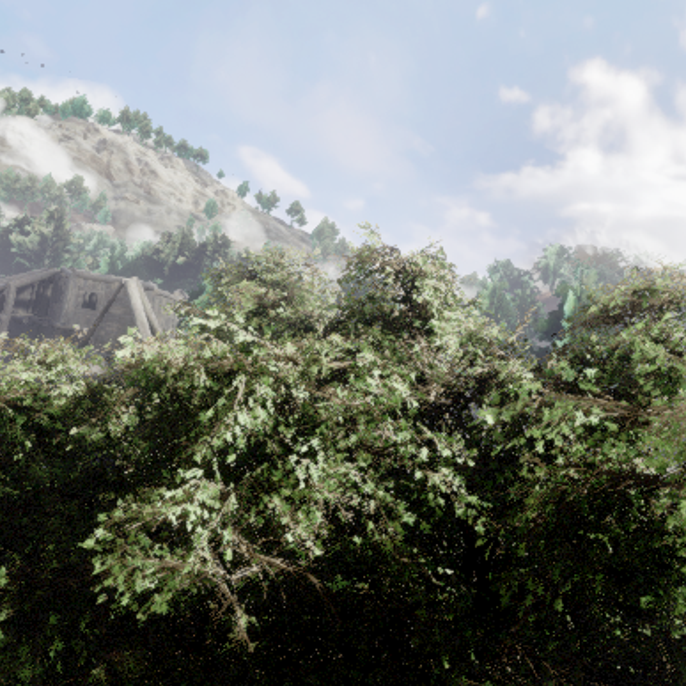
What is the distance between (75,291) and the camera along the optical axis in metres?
32.0

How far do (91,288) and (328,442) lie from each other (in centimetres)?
3154

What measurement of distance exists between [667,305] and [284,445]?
16.4 feet

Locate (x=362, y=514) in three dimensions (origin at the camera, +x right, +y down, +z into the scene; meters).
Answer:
(0.16, 1.24, 4.30)

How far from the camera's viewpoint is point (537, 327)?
2739cm

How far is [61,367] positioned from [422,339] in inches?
163

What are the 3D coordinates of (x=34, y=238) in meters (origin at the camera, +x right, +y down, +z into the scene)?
(-36.03, -12.67, 69.11)

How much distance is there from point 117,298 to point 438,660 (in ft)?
72.0

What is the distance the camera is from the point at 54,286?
33.4 metres

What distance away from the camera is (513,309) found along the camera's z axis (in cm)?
4302

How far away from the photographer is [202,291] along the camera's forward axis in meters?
40.1

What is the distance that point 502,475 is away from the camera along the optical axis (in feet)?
16.5

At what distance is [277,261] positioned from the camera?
13886mm

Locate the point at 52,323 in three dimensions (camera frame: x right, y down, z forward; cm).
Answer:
(-1606, -127, 3311)

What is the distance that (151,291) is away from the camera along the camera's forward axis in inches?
1355

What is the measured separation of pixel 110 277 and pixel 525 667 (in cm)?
3234

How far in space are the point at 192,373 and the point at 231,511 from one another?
1.38 metres

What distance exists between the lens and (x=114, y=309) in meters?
23.7
